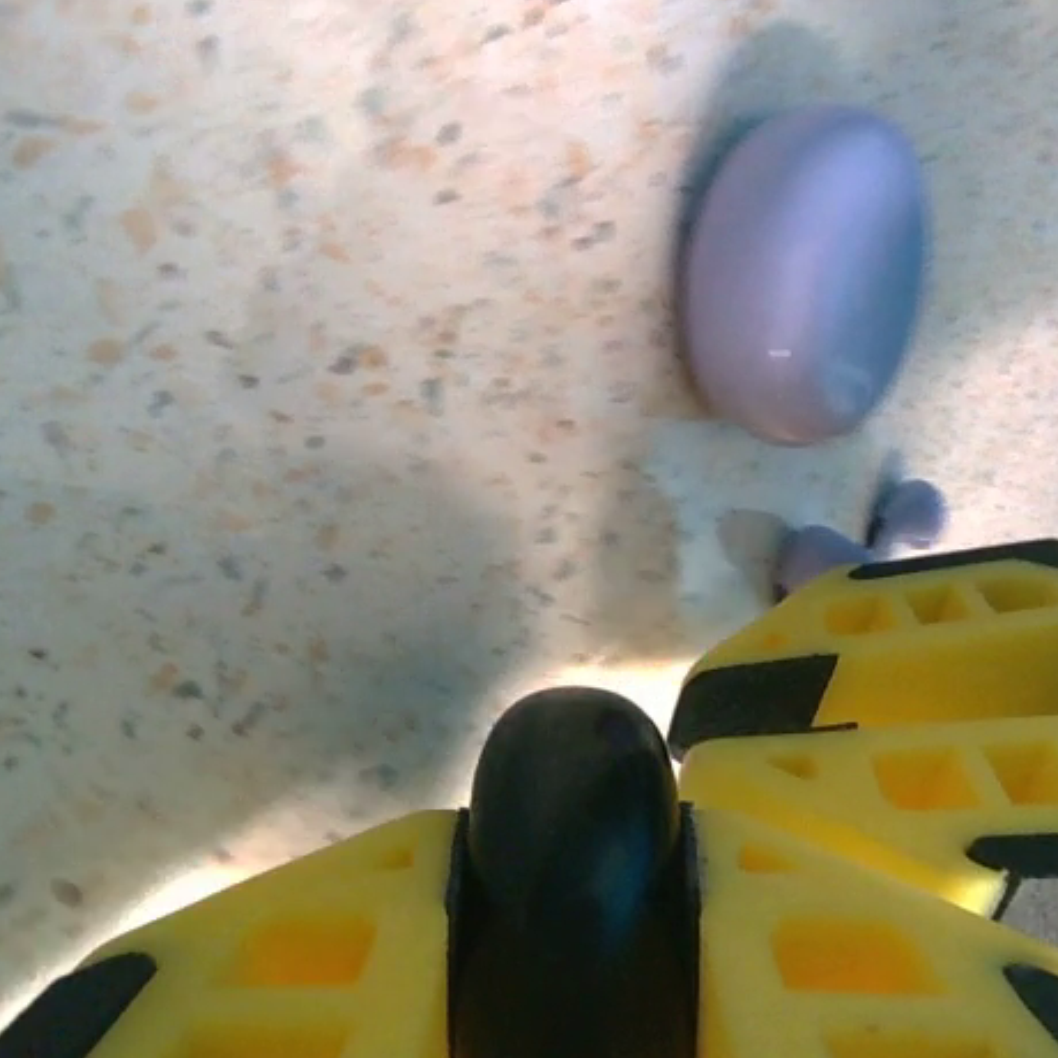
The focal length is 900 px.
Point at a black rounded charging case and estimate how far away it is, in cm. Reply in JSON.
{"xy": [566, 776], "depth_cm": 7.8}
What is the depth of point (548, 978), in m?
0.069
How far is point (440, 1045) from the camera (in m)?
0.061
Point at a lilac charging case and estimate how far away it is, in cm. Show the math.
Location: (803, 270)
Endpoints: (785, 443), (815, 106)
Size in the image = sqrt((815 - 785)^2 + (443 - 106)^2) = 338 px
True size: about 4.6 cm
Distance from the camera = focal length * true size / size in the image = 900 * 4.6 / 338 = 12.2 cm
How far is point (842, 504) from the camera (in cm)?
18.8
